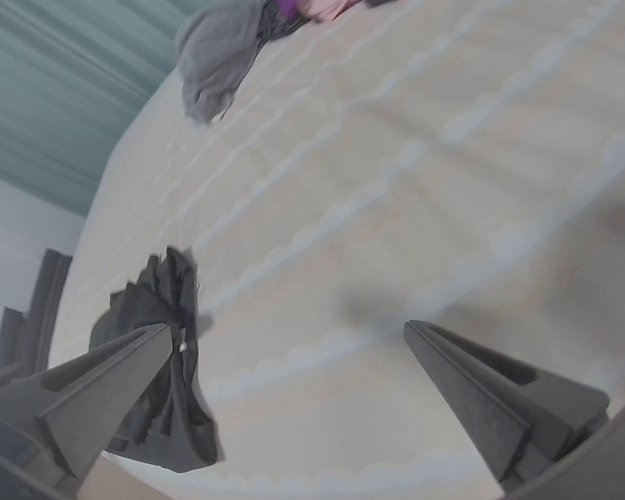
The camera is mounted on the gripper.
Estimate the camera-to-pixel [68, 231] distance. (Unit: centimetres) around 182.3 centimetres
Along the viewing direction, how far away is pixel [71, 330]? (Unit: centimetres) around 54.7 centimetres
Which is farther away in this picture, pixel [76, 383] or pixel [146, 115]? pixel [146, 115]
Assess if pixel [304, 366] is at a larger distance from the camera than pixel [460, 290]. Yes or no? yes
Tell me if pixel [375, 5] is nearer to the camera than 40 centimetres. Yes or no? yes
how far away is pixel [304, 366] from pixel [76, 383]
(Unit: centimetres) around 13.0 centimetres
